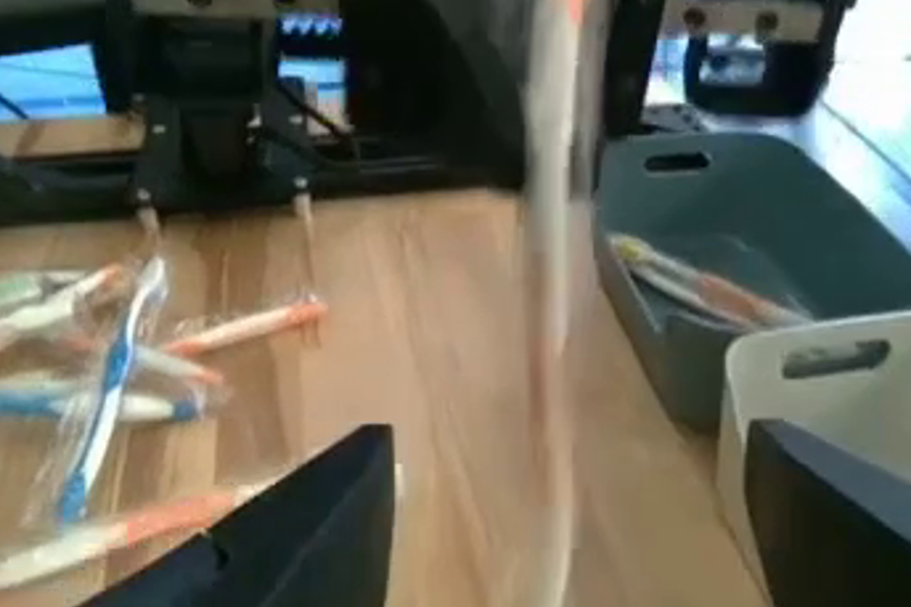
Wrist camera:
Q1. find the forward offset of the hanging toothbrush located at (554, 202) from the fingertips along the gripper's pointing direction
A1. About 4.6 centimeters.

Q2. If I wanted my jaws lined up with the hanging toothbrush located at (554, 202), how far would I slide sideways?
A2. Should be 0.2 centimeters to the left.

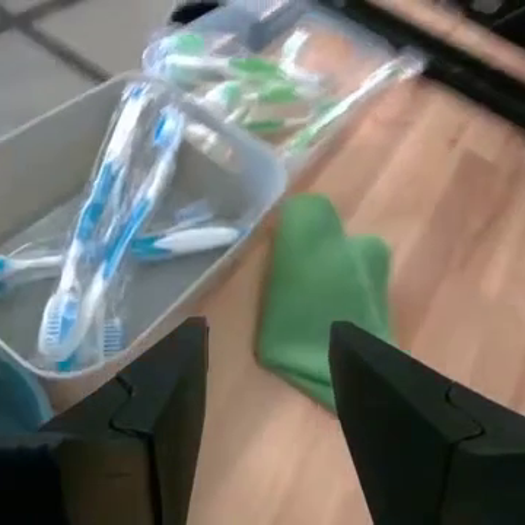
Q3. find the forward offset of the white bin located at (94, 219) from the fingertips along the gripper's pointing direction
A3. About 17.2 centimeters.

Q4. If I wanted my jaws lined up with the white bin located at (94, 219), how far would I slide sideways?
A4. Should be 8.9 centimeters to the left.

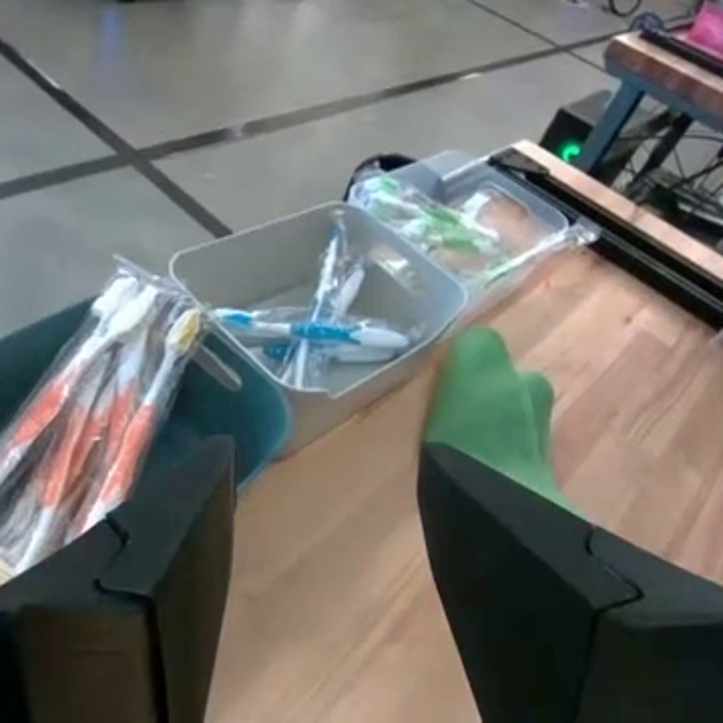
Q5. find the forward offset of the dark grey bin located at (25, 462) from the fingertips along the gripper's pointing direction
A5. About 20.2 centimeters.

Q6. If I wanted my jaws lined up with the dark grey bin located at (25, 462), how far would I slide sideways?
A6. Should be 13.7 centimeters to the left.

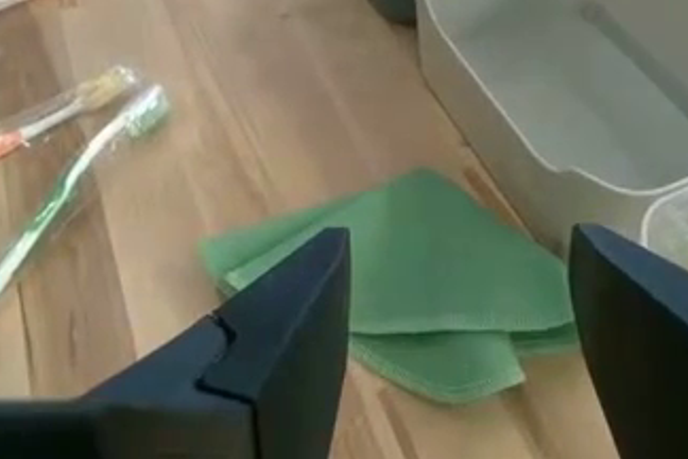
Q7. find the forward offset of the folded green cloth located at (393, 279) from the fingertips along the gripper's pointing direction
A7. About 17.2 centimeters.

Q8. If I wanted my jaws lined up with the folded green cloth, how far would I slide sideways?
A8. Should be 1.7 centimeters to the left.

